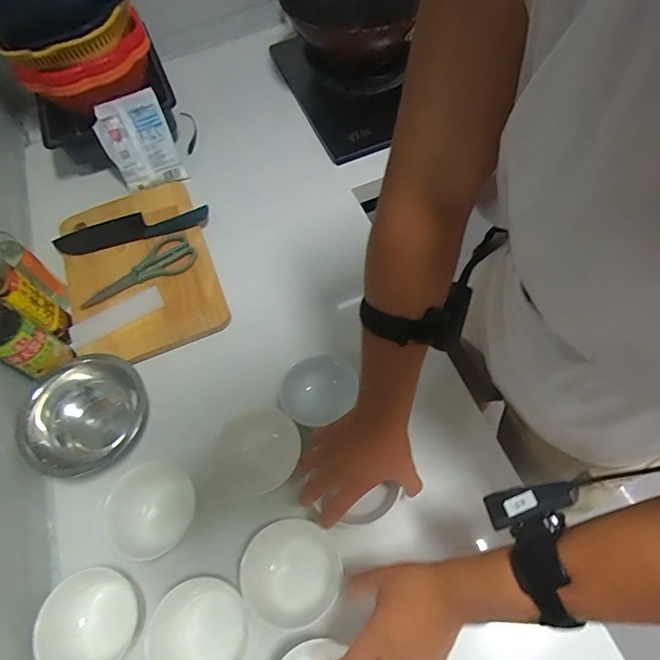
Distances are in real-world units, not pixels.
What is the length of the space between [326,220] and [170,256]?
287 millimetres

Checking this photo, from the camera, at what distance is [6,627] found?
490 mm

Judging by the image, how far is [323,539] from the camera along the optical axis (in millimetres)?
520

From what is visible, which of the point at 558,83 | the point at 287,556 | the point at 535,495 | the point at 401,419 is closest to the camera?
the point at 558,83

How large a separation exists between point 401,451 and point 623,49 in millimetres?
364

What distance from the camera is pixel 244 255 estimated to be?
80.0 cm

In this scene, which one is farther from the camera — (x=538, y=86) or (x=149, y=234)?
(x=149, y=234)

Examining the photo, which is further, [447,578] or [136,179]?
[136,179]

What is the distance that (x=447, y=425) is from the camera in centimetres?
58.8

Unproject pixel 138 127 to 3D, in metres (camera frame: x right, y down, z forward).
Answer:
(-0.359, -0.376, 0.873)

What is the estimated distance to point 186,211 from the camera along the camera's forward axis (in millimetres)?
836

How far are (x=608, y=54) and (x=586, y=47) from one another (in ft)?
0.03

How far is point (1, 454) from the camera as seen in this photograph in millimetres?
626

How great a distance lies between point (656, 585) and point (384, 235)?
0.993 feet

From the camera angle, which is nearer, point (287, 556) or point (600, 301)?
point (600, 301)

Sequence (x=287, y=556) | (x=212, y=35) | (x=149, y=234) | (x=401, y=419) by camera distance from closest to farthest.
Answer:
(x=401, y=419) → (x=287, y=556) → (x=149, y=234) → (x=212, y=35)

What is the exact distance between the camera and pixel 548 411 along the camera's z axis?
19.12 inches

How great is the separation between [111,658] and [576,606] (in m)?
0.50

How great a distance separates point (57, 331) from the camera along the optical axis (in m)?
0.69

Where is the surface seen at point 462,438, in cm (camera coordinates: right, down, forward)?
(18.1, 14.8, 58.3)

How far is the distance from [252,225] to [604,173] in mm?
673

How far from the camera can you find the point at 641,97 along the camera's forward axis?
20.1 cm

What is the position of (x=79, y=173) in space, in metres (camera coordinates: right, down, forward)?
(-0.510, -0.315, 0.944)
